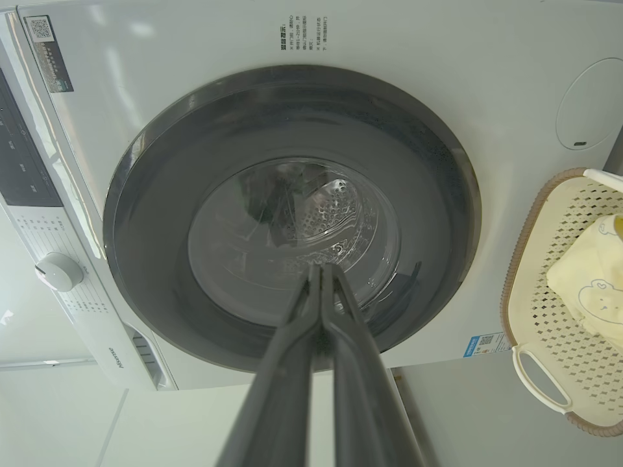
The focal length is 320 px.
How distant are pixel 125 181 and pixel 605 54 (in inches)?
20.83

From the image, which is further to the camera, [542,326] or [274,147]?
[542,326]

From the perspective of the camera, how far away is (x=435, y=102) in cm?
33.8

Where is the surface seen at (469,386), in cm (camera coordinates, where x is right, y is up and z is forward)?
(42.4, -41.2, 84.6)

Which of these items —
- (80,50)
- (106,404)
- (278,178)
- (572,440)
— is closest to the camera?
(80,50)

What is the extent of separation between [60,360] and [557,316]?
1640 mm

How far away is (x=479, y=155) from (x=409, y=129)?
12.3cm

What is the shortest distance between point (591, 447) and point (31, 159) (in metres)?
0.86

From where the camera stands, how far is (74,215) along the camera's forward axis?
1.232 feet

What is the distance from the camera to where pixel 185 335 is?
18.33 inches

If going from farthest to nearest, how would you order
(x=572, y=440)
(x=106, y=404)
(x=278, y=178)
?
(x=106, y=404), (x=572, y=440), (x=278, y=178)

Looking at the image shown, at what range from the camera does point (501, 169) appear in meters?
0.39

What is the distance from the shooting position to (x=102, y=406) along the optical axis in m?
1.18

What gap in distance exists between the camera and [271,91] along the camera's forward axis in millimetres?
283

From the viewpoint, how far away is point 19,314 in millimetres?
1150

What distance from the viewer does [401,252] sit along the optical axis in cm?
45.5

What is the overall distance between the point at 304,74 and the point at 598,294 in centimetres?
42.9

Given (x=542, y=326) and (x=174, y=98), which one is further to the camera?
(x=542, y=326)

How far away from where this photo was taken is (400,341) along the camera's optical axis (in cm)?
52.2

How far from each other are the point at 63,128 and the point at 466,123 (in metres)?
0.42

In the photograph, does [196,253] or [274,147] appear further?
[196,253]

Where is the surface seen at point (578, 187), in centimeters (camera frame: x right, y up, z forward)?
(32.1, 5.5, 36.8)

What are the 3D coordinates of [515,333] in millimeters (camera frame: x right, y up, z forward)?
(305, -150, 468)
